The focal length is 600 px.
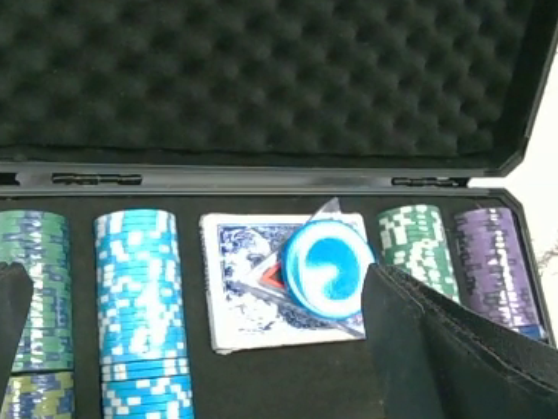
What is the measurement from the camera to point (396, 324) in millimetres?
124

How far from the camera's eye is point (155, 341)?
25.5 centimetres

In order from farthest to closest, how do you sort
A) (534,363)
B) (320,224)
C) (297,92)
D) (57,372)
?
1. (297,92)
2. (320,224)
3. (57,372)
4. (534,363)

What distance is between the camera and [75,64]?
279 millimetres

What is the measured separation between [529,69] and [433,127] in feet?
0.215

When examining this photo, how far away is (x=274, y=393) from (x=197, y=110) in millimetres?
146

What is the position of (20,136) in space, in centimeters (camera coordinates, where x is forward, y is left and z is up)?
(27.6, 12.4, 3.5)

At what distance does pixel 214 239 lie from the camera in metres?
0.292

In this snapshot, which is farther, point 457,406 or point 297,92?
point 297,92

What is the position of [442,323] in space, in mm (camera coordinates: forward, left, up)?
(104, -27, -19)

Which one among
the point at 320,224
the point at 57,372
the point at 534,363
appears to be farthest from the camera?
the point at 320,224

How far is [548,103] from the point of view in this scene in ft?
1.663

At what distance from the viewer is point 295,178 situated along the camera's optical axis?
1.078ft

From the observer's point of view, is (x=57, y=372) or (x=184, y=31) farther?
(x=184, y=31)

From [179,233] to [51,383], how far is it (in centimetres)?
9.1

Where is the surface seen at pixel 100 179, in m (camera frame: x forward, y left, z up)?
(0.283, 0.087, 0.014)

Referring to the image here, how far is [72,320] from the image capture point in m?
0.260

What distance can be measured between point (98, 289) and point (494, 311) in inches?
8.43

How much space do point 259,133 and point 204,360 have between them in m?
0.124

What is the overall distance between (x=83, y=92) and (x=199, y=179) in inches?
2.83

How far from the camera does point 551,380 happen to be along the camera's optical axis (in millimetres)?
81

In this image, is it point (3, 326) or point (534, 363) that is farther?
point (3, 326)

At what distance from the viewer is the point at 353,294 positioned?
29.6 centimetres
